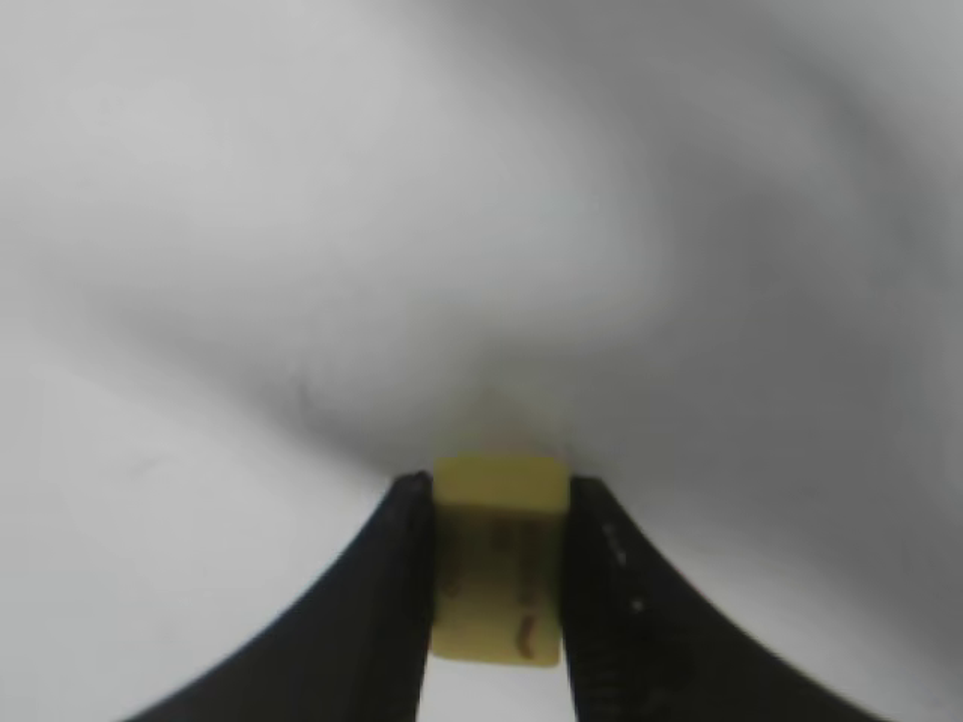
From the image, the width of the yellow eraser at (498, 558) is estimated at 1.9 cm.
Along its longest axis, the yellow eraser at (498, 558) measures 3.3 cm.
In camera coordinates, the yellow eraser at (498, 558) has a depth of 11.3 cm.
